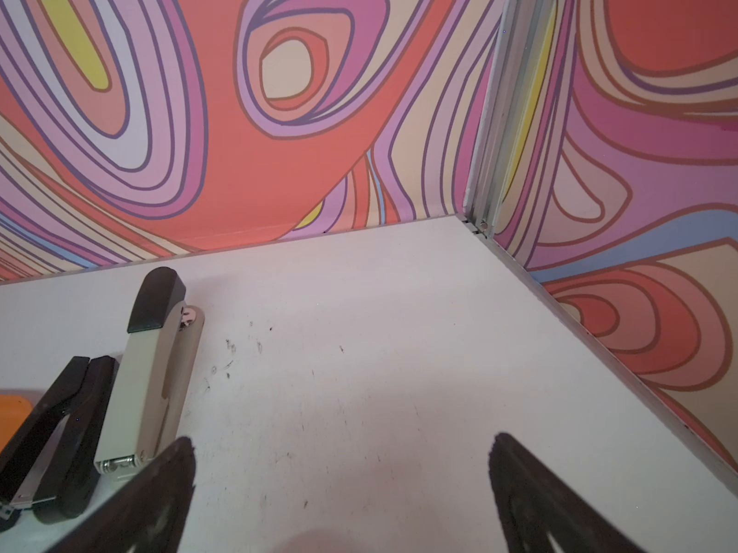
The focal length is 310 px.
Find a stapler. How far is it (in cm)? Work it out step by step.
Location: (165, 325)
Endpoints: (119, 368), (188, 385)
Span in pixels = sqrt((188 - 119)^2 + (385 - 368)^2) = 71 px
Physical span: about 5.2 cm
Depth = focal length * physical span / span in pixels = 310 * 5.2 / 71 = 22.7 cm
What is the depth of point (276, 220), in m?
0.434
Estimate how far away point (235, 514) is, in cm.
18.5
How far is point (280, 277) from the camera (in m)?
0.357
